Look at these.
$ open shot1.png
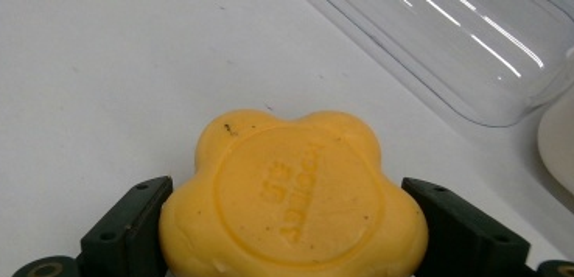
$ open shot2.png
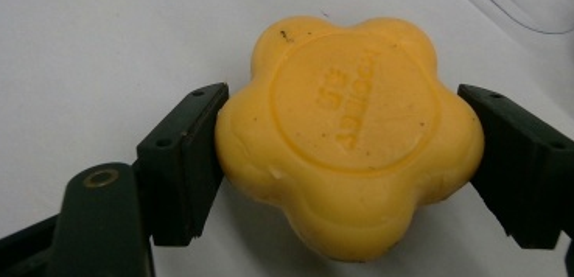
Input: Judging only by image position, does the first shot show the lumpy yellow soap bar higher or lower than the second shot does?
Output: lower
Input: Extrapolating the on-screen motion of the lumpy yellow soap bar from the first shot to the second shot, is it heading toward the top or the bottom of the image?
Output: the top
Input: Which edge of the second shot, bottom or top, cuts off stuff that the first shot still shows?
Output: top
